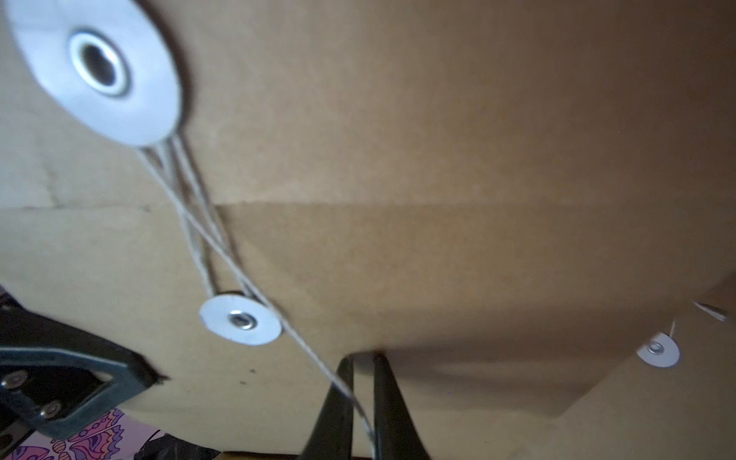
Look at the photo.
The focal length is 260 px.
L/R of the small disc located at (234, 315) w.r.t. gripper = left
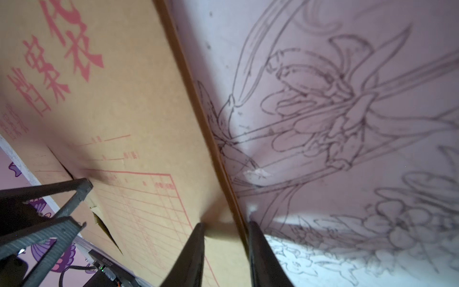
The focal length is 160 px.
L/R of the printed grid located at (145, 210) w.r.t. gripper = left
